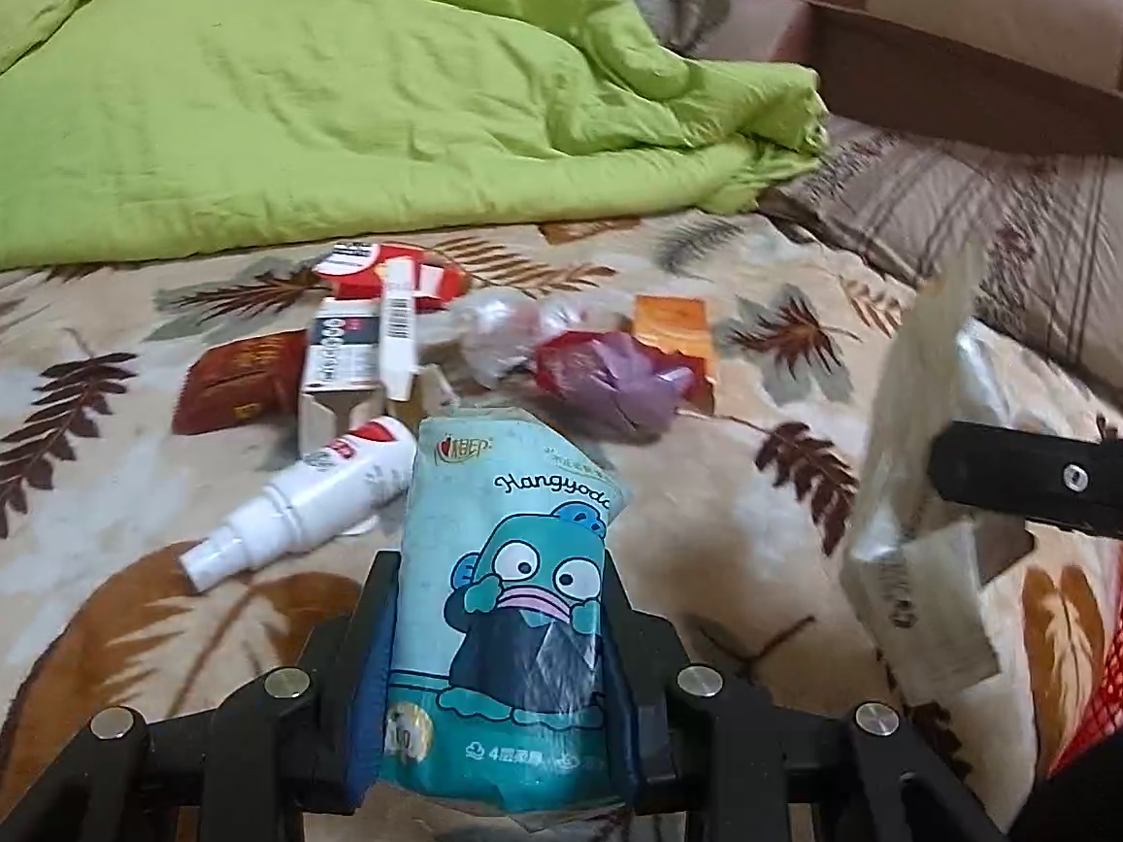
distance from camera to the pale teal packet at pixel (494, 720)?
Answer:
About 83 millimeters
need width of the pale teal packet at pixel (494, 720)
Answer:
About 35 millimeters
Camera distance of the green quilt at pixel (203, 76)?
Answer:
About 451 millimeters
